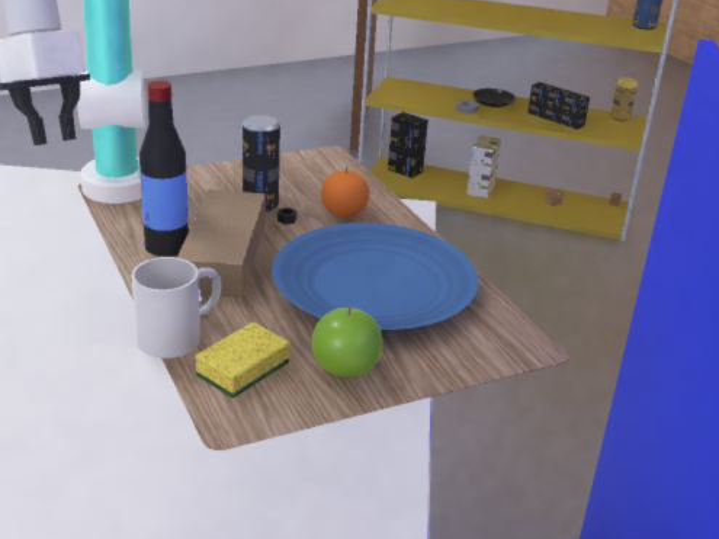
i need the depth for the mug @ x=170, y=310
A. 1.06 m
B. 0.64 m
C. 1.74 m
A
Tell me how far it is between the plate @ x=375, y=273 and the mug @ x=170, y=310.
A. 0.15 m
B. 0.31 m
B
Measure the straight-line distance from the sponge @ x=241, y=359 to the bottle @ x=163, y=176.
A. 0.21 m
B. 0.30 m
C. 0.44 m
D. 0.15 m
B
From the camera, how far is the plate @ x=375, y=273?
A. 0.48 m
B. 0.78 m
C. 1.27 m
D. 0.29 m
C
